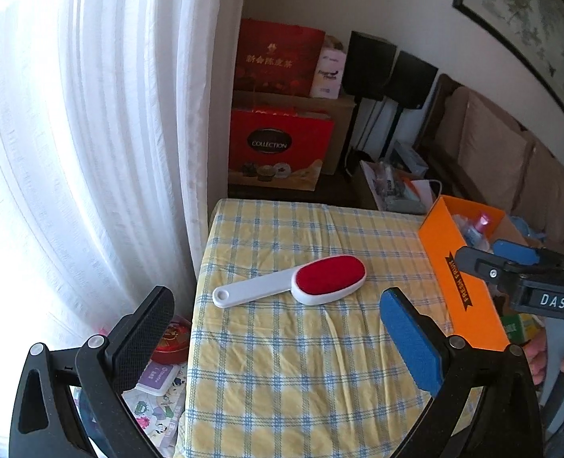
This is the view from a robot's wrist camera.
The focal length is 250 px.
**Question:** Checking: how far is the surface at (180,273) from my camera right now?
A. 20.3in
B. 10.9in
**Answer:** A

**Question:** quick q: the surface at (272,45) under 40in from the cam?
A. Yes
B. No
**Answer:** A

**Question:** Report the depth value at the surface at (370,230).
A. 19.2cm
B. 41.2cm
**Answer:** B

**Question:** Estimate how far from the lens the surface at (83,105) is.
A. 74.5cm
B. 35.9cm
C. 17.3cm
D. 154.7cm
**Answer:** C

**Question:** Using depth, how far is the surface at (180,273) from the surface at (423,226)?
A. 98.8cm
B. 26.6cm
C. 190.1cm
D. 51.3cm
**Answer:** D

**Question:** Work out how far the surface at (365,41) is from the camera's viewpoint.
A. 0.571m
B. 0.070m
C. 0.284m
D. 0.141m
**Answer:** A

